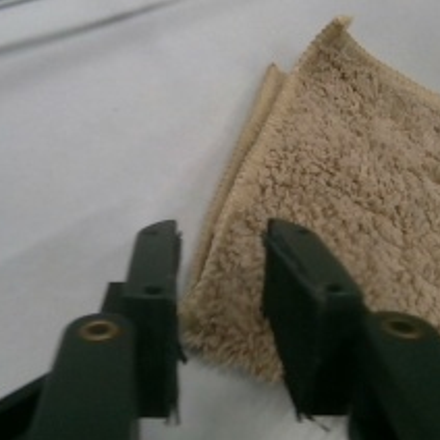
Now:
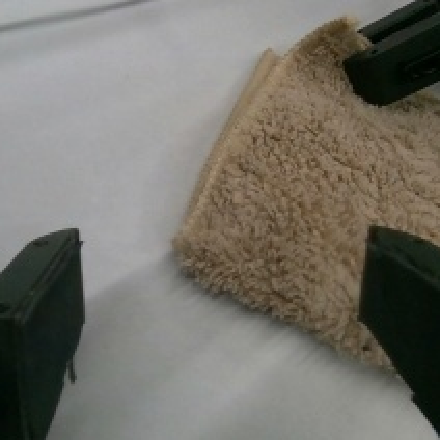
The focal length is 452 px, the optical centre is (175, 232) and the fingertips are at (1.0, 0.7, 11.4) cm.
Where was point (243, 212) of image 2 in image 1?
[253, 277]
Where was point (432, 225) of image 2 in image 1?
out of view
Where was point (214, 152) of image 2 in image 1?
[219, 208]
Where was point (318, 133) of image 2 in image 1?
[335, 173]
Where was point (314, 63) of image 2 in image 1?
[320, 80]
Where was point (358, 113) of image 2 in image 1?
[378, 139]
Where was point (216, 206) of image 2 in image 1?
[224, 272]
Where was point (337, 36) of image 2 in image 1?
[333, 44]
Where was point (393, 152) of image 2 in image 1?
[420, 188]
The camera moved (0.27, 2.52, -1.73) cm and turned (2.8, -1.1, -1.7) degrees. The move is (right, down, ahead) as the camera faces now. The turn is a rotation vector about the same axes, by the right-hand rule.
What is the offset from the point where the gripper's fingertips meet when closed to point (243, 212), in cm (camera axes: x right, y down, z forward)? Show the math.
Match in image 1: (253, 277)
Lens distortion: small
Without the rotation = (253, 277) rotated by (-2.8, 1.1, 1.7) degrees = (261, 302)
Parallax in y = 302 - 212 = 90 px
Pixels from centre = 302 - 232 = 70 px
Depth = (focal length * move down - pixels from centre * move ahead) / parallax = (452 * 2.52 - 70 * (-1.73)) / 90 = (1139.04 - (-121.1)) / 90 = 1260.14 / 90 = 14.0 cm
Right of the camera = (x - centre x) * depth / focal length = (243 - 175) * 14.0 / 452 = 2.1 cm
Down from the camera = (y - centre y) * depth / focal length = (212 - 232) * 14.0 / 452 = -0.6 cm
From the fingertips = (right, down, depth) - fingertips = (2.1, -0.6, 14.0) - (1.0, 0.7, 11.4) = (1.1, -1.3, 2.6) cm
Would the fingertips close on that exact spot? no
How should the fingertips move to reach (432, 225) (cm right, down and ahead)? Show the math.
Match in image 1: out of view, so can't triangulate
Depth: about 15.6 cm
Right of the camera = (x - centre x) * depth / focal length = (432 - 175) * 15.6 / 452 = 8.9 cm
Down from the camera = (y - centre y) * depth / focal length = (225 - 232) * 15.6 / 452 = -0.2 cm
From the fingertips = (right, down, depth) - fingertips = (8.9, -0.2, 15.6) - (1.0, 0.7, 11.4) = (7.9, -0.9, 4.2) cm
Would the fingertips close on that exact spot? no
